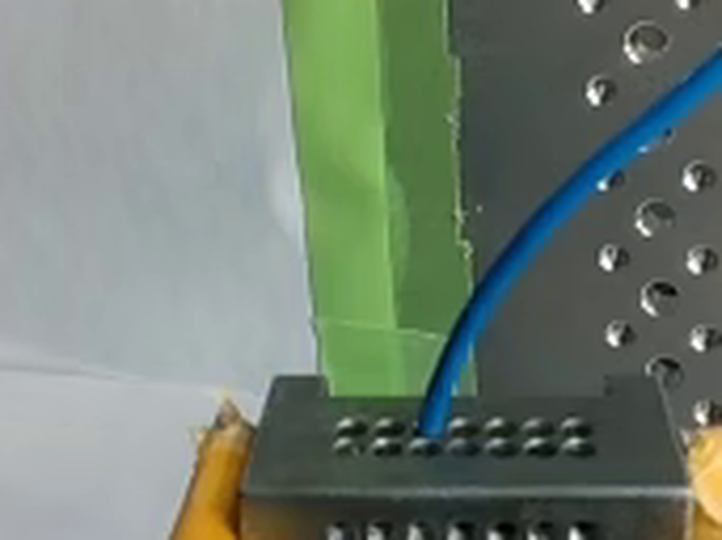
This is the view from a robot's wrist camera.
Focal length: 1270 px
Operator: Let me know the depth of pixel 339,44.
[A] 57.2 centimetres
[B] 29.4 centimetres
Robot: B
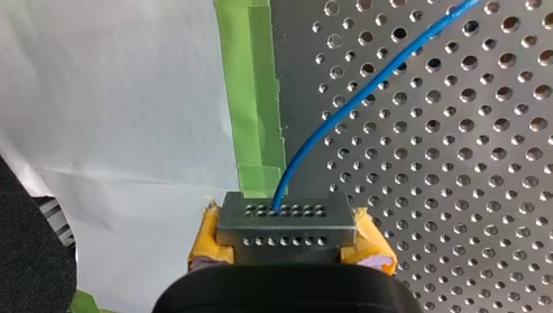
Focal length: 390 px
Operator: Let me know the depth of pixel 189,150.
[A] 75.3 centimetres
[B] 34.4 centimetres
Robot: B
